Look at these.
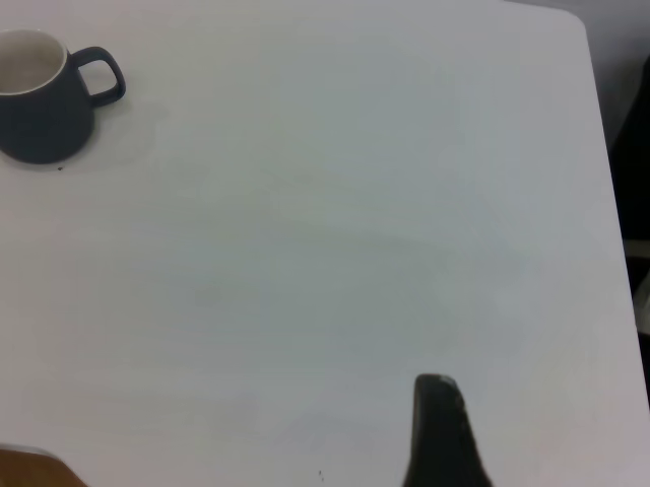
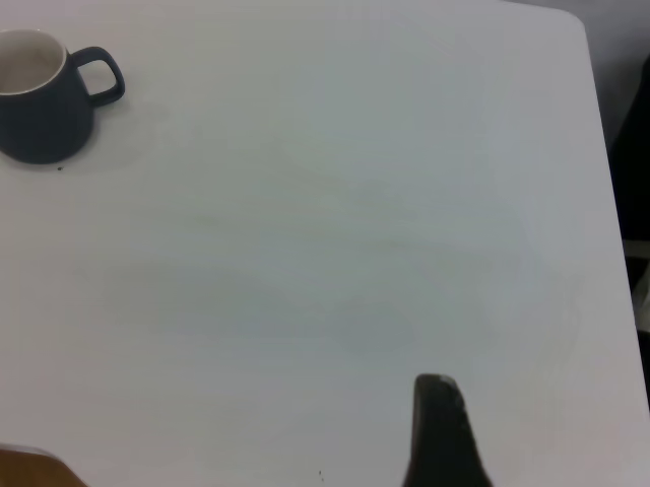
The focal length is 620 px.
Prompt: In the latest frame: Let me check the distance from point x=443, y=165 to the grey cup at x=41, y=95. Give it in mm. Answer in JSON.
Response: {"value_mm": 355}

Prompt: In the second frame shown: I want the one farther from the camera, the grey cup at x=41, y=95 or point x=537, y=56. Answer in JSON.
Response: {"value": "point x=537, y=56"}

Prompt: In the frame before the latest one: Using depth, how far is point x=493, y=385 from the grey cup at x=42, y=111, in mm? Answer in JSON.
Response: {"value_mm": 420}

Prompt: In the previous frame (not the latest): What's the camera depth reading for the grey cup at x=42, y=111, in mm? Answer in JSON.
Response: {"value_mm": 499}

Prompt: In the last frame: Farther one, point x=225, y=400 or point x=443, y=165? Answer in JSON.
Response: {"value": "point x=443, y=165"}

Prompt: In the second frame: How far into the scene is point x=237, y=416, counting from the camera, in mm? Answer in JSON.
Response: {"value_mm": 461}

